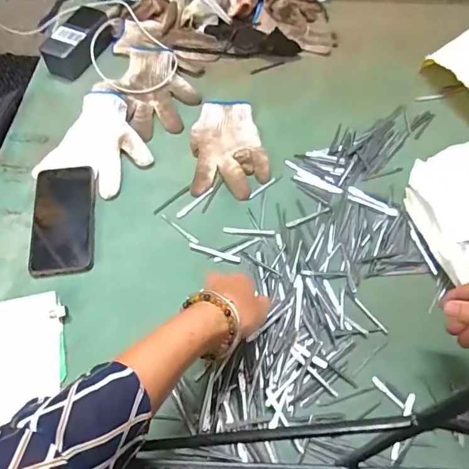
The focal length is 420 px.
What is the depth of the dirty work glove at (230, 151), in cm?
62.5
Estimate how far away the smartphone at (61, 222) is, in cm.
55.4
